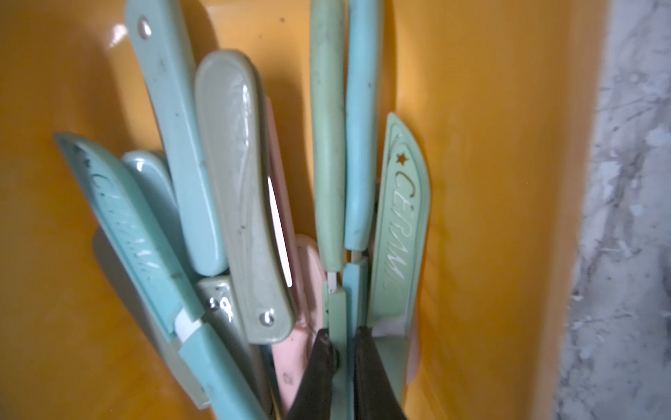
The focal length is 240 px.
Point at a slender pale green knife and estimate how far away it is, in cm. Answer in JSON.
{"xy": [404, 203], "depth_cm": 8.6}
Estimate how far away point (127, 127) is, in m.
0.095
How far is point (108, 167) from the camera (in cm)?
8.3
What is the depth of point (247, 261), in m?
0.081
